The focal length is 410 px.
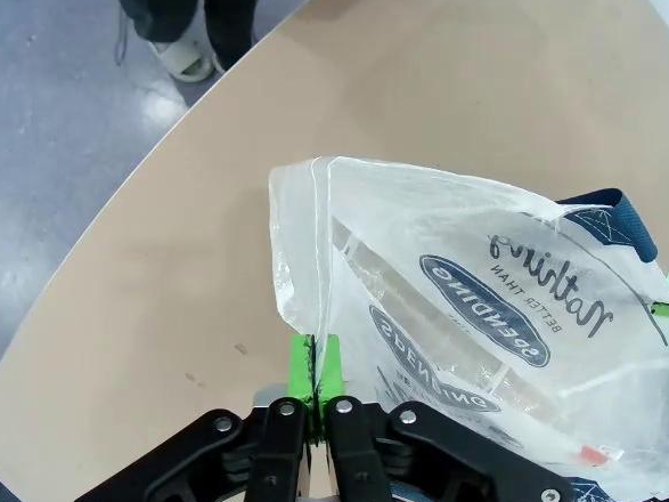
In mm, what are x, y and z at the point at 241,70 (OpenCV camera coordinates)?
(-90, -175, 368)

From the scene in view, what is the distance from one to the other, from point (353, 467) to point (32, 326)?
1.369ft

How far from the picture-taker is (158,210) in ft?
1.194

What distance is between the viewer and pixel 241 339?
383 mm

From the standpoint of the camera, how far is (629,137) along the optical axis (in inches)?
17.91

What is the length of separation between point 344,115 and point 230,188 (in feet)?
0.428

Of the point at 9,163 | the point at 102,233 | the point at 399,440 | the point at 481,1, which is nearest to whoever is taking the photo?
the point at 399,440

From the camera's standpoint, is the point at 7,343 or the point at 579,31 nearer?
the point at 579,31

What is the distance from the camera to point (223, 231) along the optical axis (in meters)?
0.376

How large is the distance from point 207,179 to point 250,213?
5.2 cm

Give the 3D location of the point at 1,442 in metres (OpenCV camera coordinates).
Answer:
(-0.399, 0.230, 0.339)

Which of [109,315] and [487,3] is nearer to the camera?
[109,315]

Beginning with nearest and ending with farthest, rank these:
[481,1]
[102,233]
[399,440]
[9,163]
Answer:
[399,440] → [102,233] → [481,1] → [9,163]

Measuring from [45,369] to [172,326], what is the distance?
0.161m

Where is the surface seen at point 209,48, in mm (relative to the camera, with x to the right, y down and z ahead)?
(-403, -652, 1182)

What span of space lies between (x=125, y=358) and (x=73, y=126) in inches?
45.89

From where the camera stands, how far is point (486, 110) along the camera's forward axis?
1.356ft

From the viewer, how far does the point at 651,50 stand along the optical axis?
1.530 feet

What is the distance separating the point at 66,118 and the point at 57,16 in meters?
0.446

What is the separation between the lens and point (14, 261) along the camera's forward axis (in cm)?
114.5

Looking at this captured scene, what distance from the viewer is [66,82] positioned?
1.144 metres

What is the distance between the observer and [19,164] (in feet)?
3.714
